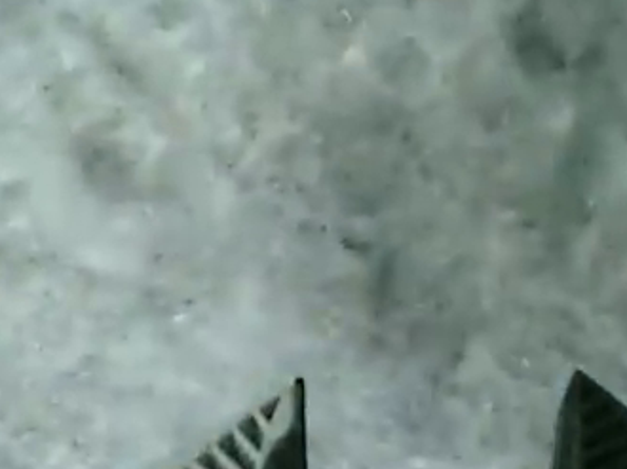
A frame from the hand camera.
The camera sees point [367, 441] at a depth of 13 centimetres.
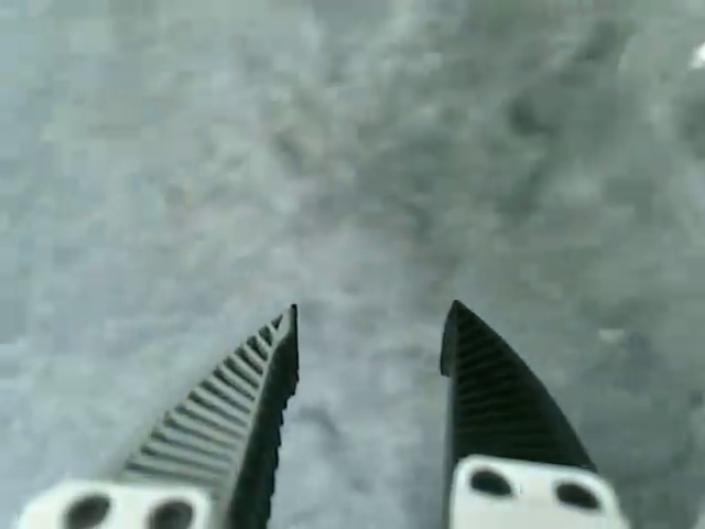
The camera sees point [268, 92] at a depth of 14 centimetres.
